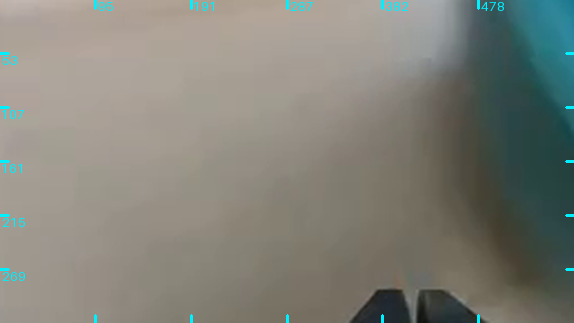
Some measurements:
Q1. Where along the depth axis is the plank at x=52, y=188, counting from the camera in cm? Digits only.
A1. 16.1

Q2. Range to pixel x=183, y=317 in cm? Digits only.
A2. 15.3

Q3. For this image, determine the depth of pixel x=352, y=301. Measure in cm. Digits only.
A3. 16.2

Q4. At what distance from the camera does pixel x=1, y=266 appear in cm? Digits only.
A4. 15.1

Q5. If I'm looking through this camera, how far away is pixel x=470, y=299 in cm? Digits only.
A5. 16.8

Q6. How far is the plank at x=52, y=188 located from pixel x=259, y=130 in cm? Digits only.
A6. 4.9

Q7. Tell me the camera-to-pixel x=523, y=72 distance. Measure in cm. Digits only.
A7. 12.8

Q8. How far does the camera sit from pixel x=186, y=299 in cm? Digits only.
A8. 15.5

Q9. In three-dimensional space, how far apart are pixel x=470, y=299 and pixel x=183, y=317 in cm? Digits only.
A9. 6.7

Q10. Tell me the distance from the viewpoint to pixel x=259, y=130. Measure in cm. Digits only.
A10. 17.8

